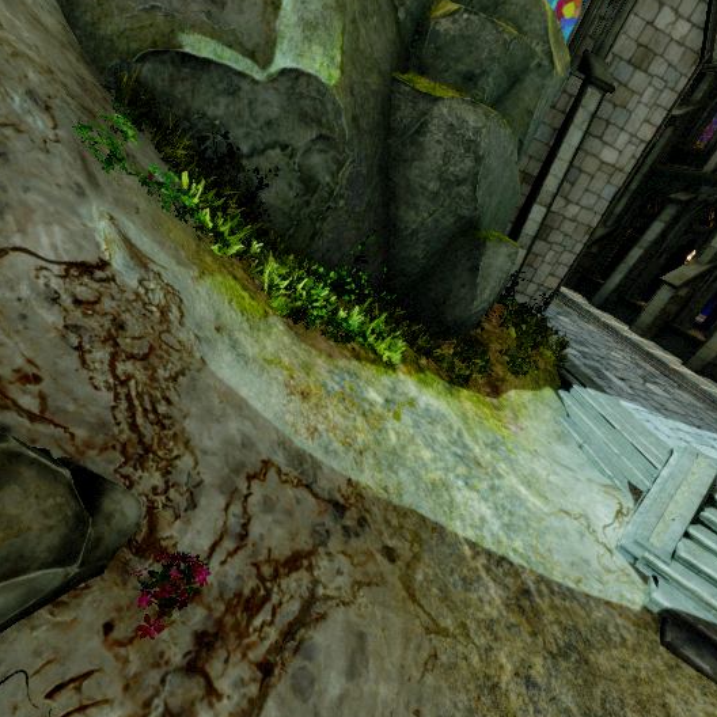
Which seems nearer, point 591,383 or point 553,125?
point 591,383

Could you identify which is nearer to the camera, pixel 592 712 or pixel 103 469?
pixel 103 469

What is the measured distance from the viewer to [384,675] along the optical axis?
3599 millimetres

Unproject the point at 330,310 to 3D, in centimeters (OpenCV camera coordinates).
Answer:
(-41, -68, 627)

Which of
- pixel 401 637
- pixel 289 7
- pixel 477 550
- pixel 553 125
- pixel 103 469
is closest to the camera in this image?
pixel 103 469

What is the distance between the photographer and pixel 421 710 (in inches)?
142

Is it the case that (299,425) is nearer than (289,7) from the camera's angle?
Yes

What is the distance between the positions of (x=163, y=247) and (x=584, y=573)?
663 centimetres

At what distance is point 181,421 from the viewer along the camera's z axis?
12.0ft

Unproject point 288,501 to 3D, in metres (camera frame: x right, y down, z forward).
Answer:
(-0.66, 1.36, 4.01)

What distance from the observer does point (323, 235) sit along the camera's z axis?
7306mm

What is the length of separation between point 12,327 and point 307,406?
9.26 feet

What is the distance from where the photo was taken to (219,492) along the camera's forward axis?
11.7 ft

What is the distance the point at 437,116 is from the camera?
7.72 m

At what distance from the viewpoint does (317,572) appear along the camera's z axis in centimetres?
378

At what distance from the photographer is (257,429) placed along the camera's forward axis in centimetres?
424

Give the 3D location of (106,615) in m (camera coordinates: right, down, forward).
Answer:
(-1.60, 1.63, 2.62)

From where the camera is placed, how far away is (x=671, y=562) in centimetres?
613

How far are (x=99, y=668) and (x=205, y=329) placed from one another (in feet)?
9.62

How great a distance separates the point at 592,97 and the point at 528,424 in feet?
28.9

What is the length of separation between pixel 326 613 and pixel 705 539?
6.05m

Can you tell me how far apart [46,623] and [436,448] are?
4.87m

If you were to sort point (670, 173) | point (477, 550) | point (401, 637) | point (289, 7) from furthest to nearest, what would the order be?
1. point (670, 173)
2. point (289, 7)
3. point (477, 550)
4. point (401, 637)
